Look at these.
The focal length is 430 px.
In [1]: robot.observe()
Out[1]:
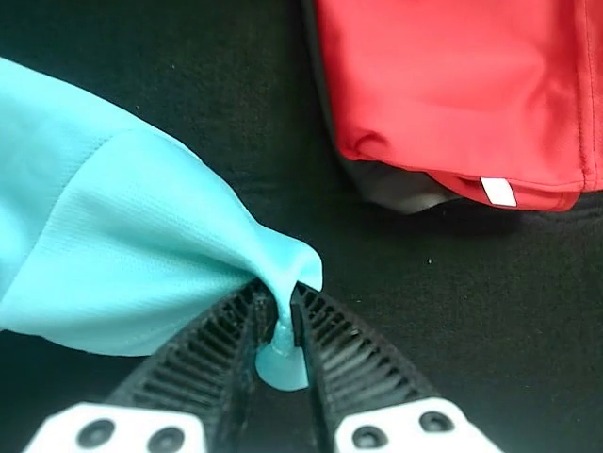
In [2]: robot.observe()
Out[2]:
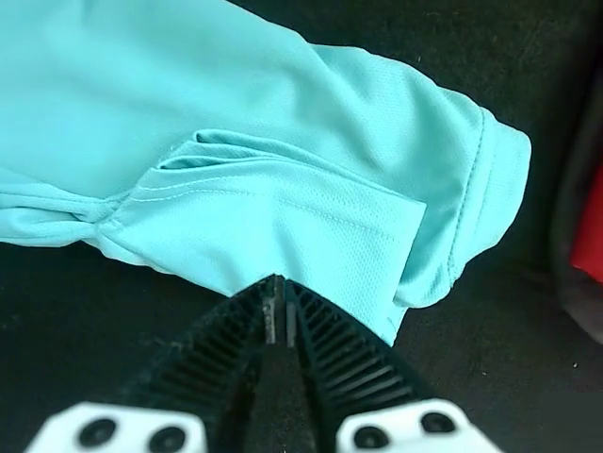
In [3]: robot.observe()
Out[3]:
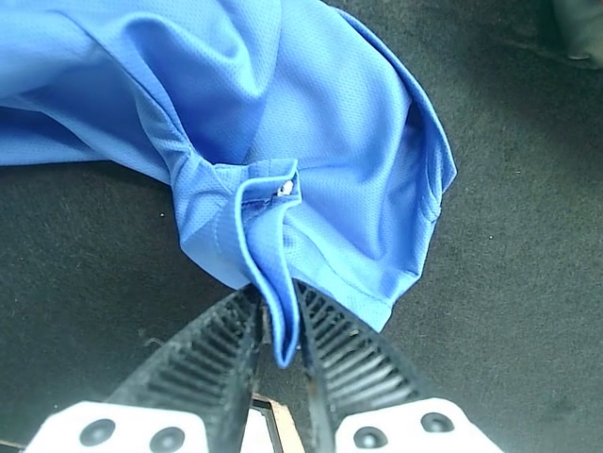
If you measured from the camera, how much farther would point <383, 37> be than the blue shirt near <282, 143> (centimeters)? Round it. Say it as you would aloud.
three centimetres
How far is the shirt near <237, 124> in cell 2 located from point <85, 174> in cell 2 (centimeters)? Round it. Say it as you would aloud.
seven centimetres
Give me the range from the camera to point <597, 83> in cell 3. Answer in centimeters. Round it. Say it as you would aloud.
twenty-two centimetres
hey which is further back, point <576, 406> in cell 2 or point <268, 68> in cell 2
point <576, 406> in cell 2
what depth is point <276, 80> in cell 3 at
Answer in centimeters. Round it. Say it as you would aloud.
seventeen centimetres
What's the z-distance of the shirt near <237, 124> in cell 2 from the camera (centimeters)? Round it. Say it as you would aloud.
eighteen centimetres
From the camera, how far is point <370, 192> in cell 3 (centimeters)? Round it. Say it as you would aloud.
seventeen centimetres
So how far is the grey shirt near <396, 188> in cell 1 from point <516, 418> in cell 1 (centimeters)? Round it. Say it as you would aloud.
seventeen centimetres
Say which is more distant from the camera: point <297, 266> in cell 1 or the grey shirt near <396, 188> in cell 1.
the grey shirt near <396, 188> in cell 1
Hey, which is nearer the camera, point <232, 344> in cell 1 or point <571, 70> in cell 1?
point <232, 344> in cell 1
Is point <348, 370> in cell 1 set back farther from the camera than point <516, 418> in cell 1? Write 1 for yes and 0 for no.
0
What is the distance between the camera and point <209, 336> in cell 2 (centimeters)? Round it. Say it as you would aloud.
ten centimetres
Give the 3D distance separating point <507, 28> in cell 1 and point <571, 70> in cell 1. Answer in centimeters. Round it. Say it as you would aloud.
four centimetres
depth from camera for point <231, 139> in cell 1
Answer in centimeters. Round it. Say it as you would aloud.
twenty-five centimetres
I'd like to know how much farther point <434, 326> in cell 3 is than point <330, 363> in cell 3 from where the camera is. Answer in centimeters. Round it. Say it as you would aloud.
thirteen centimetres
